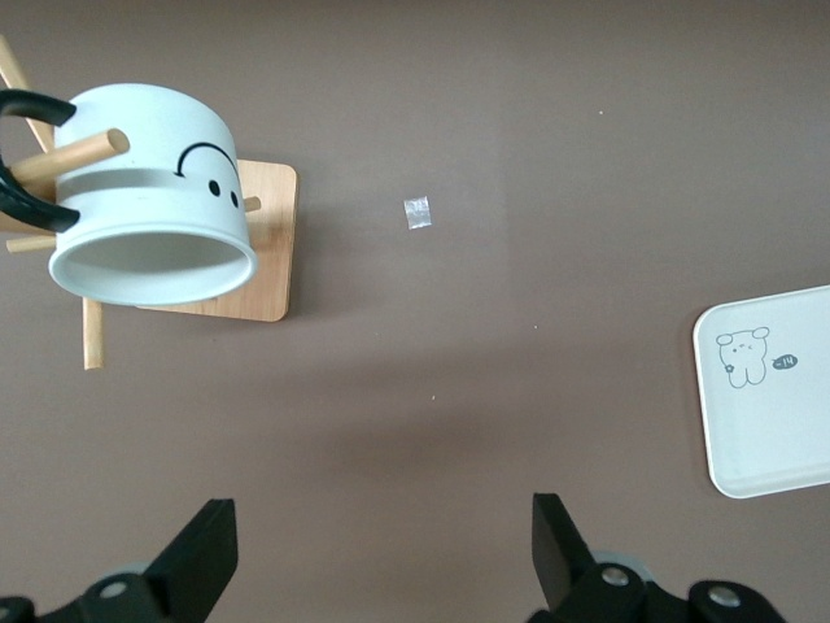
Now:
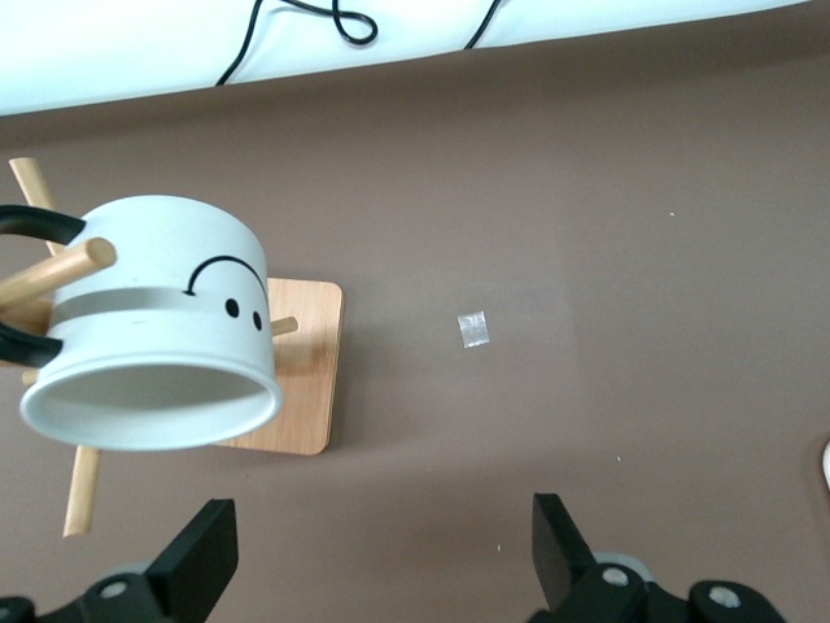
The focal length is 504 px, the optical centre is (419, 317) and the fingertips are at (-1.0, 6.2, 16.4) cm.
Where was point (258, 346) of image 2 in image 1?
[236, 220]
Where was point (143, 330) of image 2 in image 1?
[145, 204]
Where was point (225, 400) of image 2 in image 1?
[208, 265]
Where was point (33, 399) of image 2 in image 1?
[58, 260]
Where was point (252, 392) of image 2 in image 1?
[232, 258]
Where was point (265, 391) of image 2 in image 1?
[243, 257]
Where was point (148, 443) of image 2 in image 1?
[145, 299]
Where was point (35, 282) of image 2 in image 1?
[62, 162]
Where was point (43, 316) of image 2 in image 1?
[52, 188]
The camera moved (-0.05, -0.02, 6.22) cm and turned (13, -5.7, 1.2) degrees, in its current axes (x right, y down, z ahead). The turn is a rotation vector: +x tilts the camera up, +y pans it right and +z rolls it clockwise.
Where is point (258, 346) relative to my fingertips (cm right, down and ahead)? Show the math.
In image 1: (236, 220)
Lens distortion: small
Corrected for the turn = (236, 220) rotated by (-13, 5.7, -1.2) degrees = (293, 340)
Shift in x = 293 − 258 = 35 px
Pixels from centre = 293 − 419 = -126 px
Depth = (focal length × move right − pixels from centre × move ahead) ÷ shift = (504 × (-0.05) − (-126) × 6.22) ÷ 35 = (-25.2 − (-783.72)) ÷ 35 = 758.52 ÷ 35 = 21.7 cm
Right of the camera = (x − centre x) × depth ÷ focal length = (258 − 419) × 21.7 ÷ 504 = -6.9 cm
Down from the camera = (y − centre y) × depth ÷ focal length = (346 − 317) × 21.7 ÷ 504 = 1.2 cm
From the fingertips = (right, down, depth) − fingertips = (-6.9, 1.2, 21.7) − (-1.0, 6.2, 16.4) = (-5.9, -5.0, 5.3) cm
Between the fingers? no
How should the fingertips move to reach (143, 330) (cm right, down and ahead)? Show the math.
In image 1: (145, 204)
Lens distortion: small
Corrected for the turn = (145, 204) rotated by (-13, 5.7, -1.2) degrees = (211, 328)
Shift in x = 211 − 143 = 68 px
Pixels from centre = 211 − 419 = -208 px
Depth = (focal length × move right − pixels from centre × move ahead) ÷ shift = (504 × (-0.05) − (-208) × 6.22) ÷ 68 = (-25.2 − (-1293.76)) ÷ 68 = 1268.56 ÷ 68 = 18.7 cm
Right of the camera = (x − centre x) × depth ÷ focal length = (143 − 419) × 18.7 ÷ 504 = -10.2 cm
Down from the camera = (y − centre y) × depth ÷ focal length = (330 − 317) × 18.7 ÷ 504 = 0.5 cm
From the fingertips = (right, down, depth) − fingertips = (-10.2, 0.5, 18.7) − (-1.0, 6.2, 16.4) = (-9.2, -5.7, 2.3) cm
Between the fingers? no
